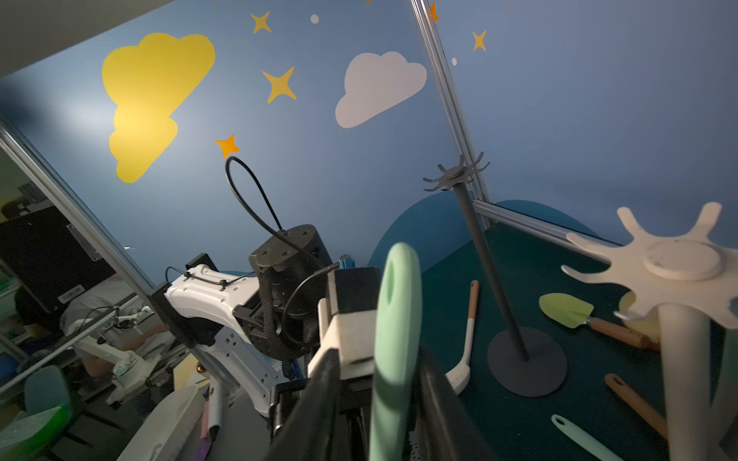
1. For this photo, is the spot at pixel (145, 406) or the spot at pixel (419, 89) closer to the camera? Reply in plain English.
The spot at pixel (419, 89), it seems.
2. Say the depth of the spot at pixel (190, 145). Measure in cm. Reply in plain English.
It's about 68.4 centimeters away.
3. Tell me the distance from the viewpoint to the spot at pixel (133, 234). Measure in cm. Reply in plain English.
70.2 centimeters from the camera.
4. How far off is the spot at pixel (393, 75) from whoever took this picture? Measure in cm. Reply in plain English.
Roughly 76.3 centimeters from the viewpoint.
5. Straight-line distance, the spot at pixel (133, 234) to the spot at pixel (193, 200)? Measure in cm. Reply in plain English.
I get 17.7 centimeters.
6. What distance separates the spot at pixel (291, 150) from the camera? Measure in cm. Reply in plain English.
Estimated at 74.6 centimeters.
